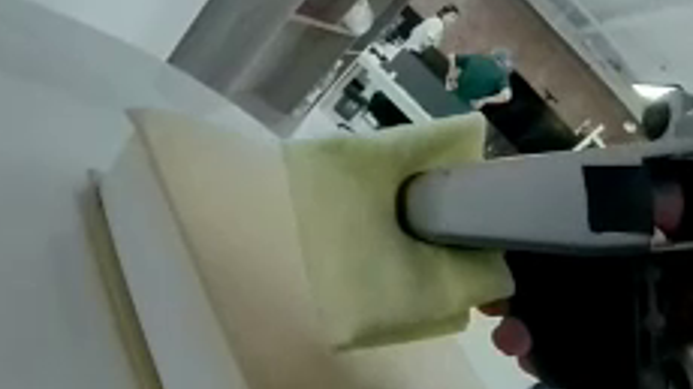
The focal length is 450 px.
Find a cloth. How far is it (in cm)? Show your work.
Location: (378, 233)
Edge pixels: (383, 132), (415, 338)
Size in the image = √((415 − 383)² + (338 − 132)²) = 208 px
True size ≈ 7.1 cm
Depth = focal length × true size ÷ size in the image = 450 × 7.1 ÷ 208 = 15.4 cm
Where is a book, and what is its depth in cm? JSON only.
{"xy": [221, 233], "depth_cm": 15.9}
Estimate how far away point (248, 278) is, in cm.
15.2
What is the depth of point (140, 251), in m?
0.163
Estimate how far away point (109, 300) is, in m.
0.161
